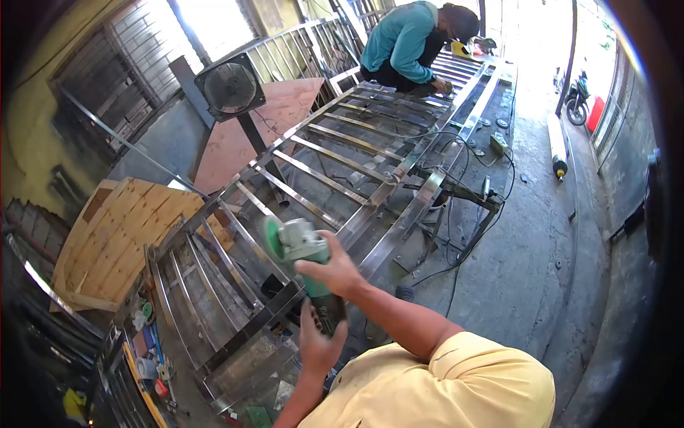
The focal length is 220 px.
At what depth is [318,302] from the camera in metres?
0.41

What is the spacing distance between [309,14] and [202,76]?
4.507 feet

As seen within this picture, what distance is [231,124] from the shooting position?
1.61m

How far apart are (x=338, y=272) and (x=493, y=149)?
1.02 m

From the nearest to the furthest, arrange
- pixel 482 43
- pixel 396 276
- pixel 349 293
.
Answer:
pixel 349 293 < pixel 396 276 < pixel 482 43

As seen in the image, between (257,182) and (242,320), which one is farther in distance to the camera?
(257,182)

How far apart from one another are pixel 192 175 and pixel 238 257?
2.944 feet

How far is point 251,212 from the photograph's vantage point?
1.90 m

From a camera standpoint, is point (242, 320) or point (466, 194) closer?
point (242, 320)

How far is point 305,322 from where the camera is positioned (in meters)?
0.37

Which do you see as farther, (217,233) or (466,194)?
(217,233)

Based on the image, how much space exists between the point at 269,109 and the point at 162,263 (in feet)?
5.10

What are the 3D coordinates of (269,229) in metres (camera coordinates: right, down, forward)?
(-0.111, 0.044, 0.394)

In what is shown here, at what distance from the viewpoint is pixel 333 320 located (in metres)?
0.39

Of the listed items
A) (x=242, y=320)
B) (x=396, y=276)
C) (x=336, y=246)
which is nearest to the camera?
(x=336, y=246)

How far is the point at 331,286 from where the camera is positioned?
14.61 inches

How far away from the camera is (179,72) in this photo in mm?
1197

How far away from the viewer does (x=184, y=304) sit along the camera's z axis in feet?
2.35

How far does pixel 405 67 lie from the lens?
0.82 m

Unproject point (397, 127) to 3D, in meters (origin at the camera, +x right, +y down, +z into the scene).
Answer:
(0.377, -0.428, 1.120)

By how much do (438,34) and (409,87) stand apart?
0.35 meters

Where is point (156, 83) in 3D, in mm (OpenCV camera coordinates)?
(-1372, -965, 1131)

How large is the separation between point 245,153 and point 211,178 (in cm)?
37.7
